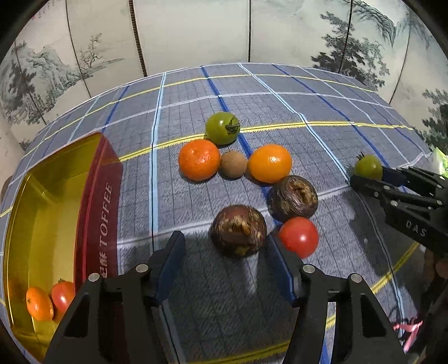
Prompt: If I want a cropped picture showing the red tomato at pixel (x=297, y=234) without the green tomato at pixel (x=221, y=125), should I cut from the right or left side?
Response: left

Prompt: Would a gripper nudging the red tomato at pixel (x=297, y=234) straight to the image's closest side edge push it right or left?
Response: right

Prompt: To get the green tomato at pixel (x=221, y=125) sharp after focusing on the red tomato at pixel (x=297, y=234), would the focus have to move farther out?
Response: yes

